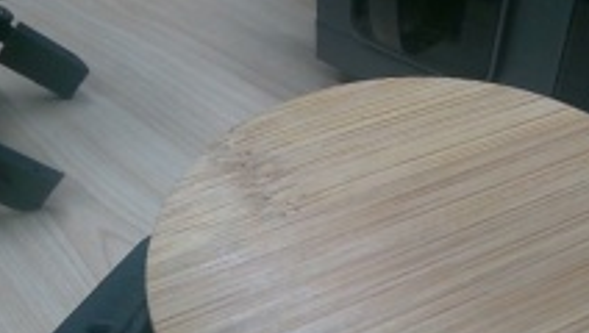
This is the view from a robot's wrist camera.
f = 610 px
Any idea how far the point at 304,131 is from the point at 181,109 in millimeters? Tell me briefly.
Looks like 219 mm.
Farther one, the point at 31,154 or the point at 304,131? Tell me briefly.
My answer is the point at 31,154.
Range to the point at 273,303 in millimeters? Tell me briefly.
Close to 66 mm.
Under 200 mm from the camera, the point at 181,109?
no
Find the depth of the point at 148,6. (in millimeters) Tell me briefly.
Its depth is about 412 mm.
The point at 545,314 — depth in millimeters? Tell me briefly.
The point at 545,314 sits about 61 mm away.
